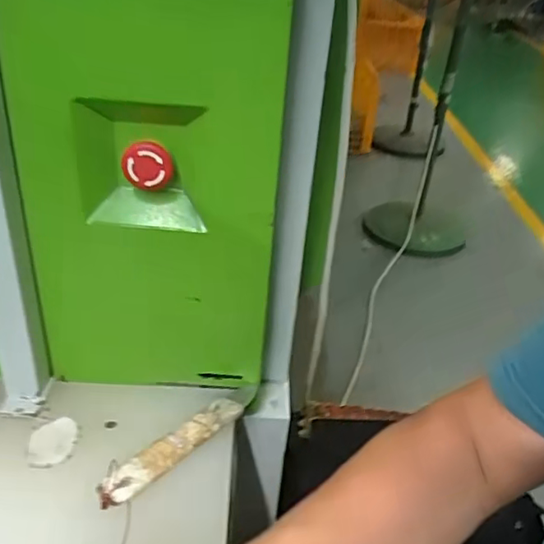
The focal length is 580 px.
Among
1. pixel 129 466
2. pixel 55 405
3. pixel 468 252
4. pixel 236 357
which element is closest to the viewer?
pixel 129 466

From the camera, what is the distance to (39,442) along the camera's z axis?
482 mm

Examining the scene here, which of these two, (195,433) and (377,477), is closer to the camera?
(377,477)

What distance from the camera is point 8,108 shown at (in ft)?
1.333

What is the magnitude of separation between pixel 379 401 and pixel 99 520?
50.91 inches

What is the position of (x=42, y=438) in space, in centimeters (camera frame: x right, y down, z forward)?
(-19.2, 13.9, 48.6)

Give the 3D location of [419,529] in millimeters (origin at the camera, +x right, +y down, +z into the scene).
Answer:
(96, 167, 378)

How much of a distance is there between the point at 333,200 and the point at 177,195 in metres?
0.177

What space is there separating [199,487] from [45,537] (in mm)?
118

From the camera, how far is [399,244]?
221.3 cm

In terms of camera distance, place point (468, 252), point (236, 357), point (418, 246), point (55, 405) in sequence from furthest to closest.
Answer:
1. point (468, 252)
2. point (418, 246)
3. point (236, 357)
4. point (55, 405)

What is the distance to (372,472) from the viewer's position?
1.274 feet

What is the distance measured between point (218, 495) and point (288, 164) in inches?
10.16

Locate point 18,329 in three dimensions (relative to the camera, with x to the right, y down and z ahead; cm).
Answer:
(-21.2, 4.8, 48.6)

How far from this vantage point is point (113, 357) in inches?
26.67

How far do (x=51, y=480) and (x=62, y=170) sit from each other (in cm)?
24.2

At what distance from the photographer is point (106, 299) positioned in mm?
610

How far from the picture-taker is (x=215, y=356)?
2.102ft

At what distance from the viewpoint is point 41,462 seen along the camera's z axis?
1.529 feet

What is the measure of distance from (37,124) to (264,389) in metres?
0.327

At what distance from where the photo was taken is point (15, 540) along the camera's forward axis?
1.409ft

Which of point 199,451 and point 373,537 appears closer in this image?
point 373,537
